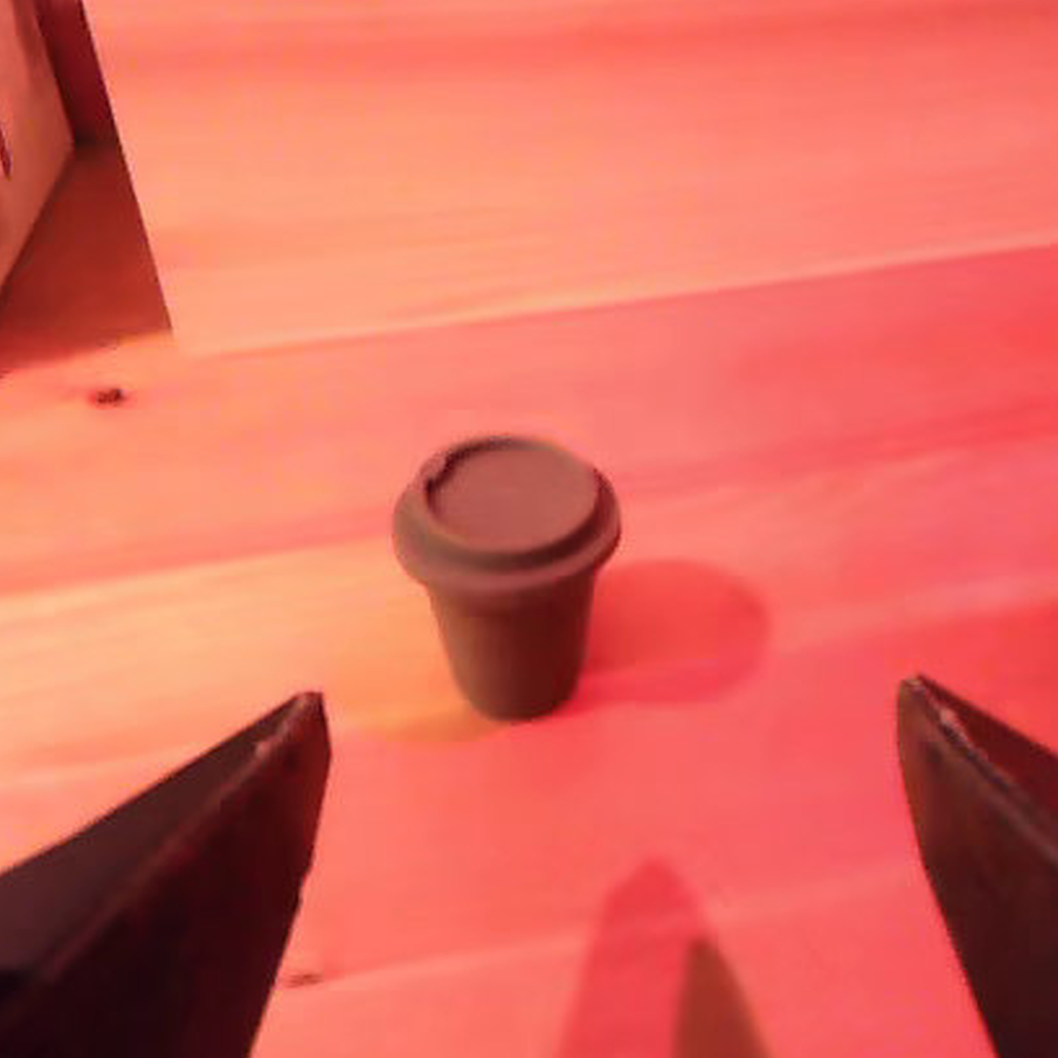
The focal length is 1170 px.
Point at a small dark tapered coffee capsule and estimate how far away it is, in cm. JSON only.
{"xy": [509, 522], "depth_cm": 17.1}
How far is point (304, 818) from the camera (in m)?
0.118
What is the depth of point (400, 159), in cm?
27.4
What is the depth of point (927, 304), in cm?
30.5
